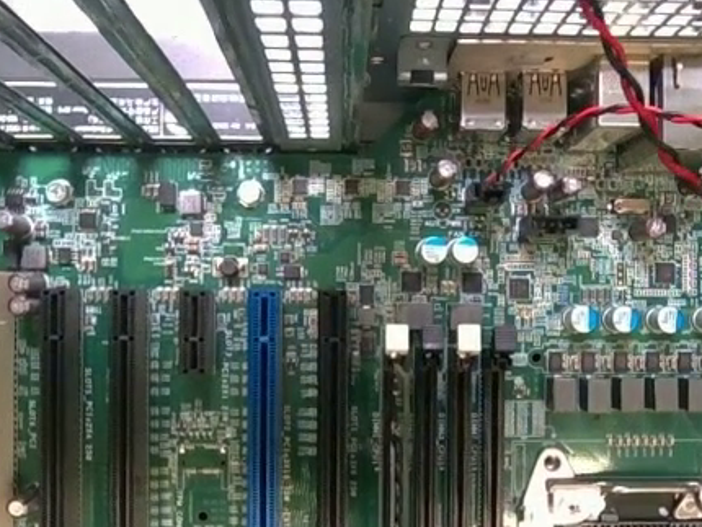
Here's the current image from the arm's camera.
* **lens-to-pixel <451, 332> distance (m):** 0.194
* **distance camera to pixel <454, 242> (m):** 0.194
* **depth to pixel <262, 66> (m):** 0.134
